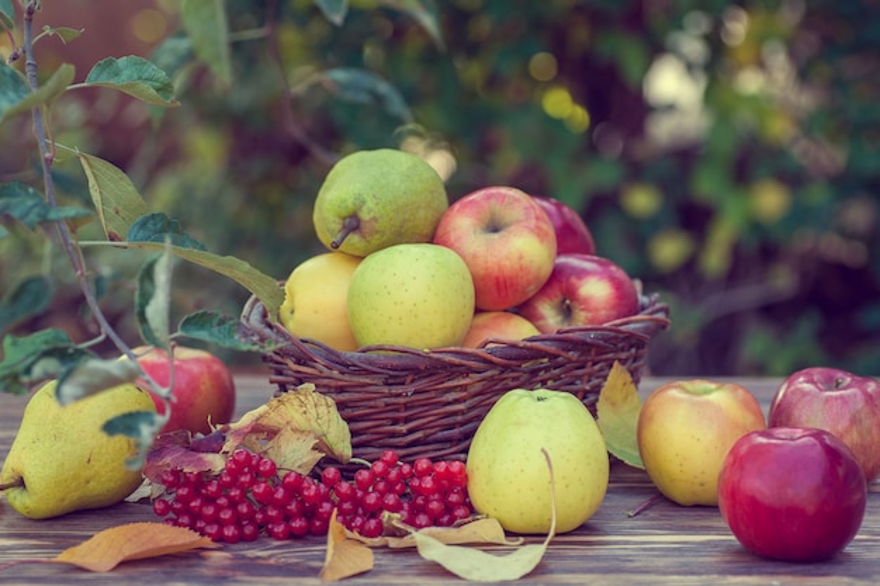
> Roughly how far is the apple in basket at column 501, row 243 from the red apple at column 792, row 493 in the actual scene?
Approximately 0.264 m.
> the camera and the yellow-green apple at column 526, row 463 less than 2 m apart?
Yes.
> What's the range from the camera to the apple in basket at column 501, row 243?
Approximately 1.020 m.
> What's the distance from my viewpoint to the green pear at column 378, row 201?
Approximately 1.026 m.
